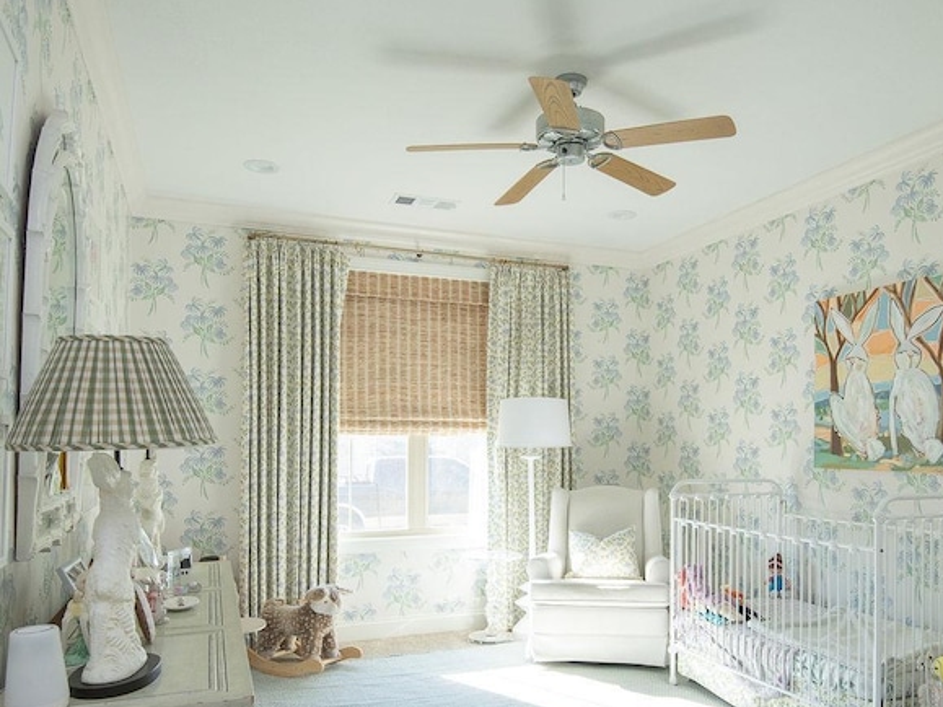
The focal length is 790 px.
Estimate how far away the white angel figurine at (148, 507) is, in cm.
260.7
